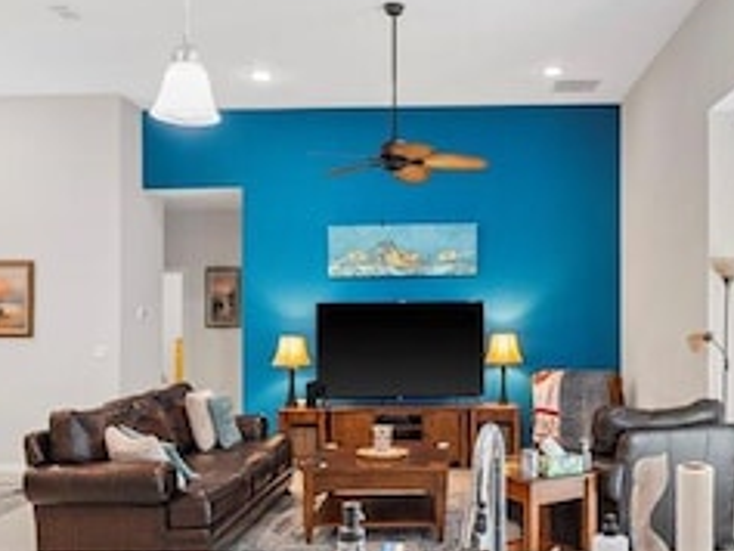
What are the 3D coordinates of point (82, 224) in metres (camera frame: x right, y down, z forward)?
(-2.40, -0.43, 7.87)

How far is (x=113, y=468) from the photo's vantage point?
4.79 metres

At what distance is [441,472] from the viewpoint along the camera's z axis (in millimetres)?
5297

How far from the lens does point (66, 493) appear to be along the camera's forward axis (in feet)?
15.7

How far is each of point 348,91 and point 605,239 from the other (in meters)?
2.63

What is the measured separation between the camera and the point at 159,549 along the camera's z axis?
4.85 metres

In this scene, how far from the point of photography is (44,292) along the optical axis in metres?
7.90

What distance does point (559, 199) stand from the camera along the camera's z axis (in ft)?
26.3

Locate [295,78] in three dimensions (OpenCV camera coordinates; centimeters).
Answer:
(-54, -156, 725)

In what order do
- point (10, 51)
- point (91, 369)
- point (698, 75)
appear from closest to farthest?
1. point (698, 75)
2. point (10, 51)
3. point (91, 369)

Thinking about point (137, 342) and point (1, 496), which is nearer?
point (1, 496)

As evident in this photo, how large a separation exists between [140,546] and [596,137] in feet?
17.4

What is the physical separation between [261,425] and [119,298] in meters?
1.75

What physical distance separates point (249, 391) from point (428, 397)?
167cm

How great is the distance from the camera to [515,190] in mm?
8037

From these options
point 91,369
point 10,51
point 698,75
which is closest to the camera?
point 698,75

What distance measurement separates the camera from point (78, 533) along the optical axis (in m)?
4.88

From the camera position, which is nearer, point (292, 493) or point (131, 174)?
point (292, 493)

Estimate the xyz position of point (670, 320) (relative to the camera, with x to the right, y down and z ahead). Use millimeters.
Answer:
(2155, 321, 6196)

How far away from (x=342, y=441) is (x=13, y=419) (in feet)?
9.20

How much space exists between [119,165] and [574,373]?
4.29m

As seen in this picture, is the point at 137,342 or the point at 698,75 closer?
the point at 698,75

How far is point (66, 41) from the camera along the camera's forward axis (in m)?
6.40
